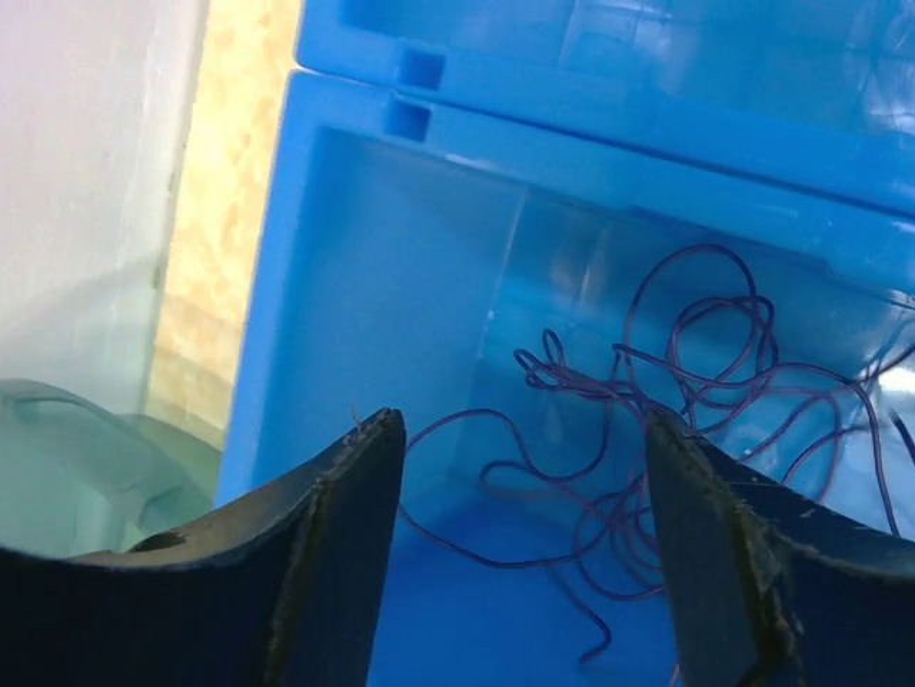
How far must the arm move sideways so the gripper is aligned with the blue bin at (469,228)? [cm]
1.8 cm left
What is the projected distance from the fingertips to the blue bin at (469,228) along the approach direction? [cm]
8.1 cm
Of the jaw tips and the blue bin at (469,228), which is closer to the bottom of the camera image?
the jaw tips
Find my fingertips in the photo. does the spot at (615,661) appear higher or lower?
lower
